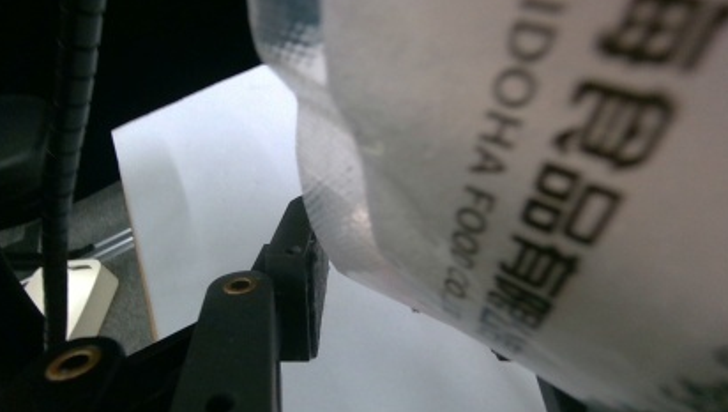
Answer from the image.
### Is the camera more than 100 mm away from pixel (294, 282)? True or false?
false

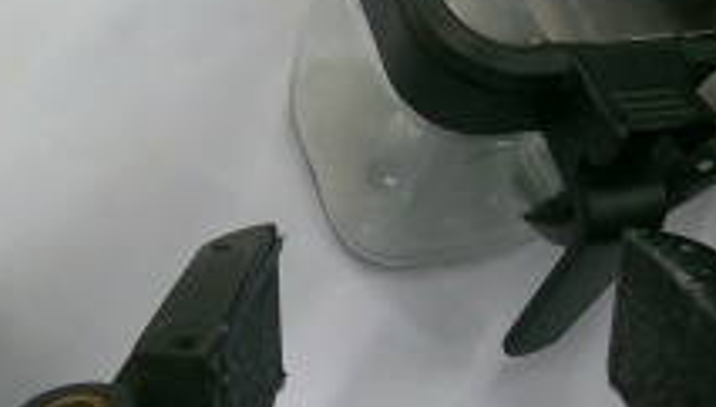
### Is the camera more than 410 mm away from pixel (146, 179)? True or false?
false

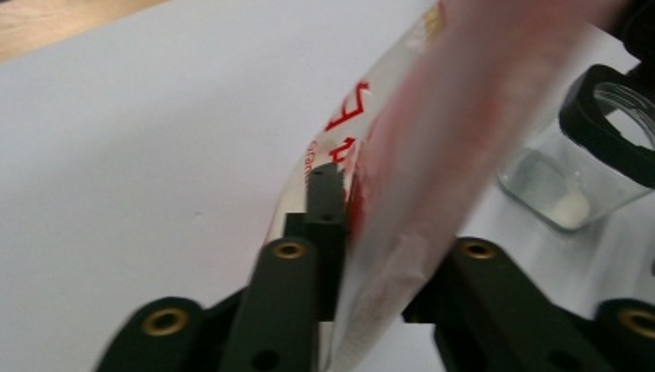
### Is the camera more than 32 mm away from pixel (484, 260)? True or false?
true

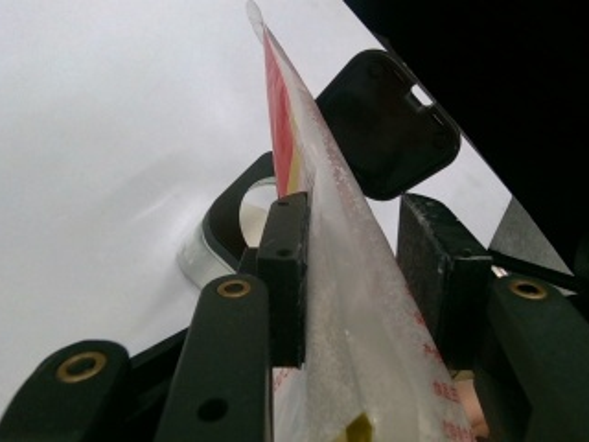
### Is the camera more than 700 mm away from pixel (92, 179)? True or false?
false

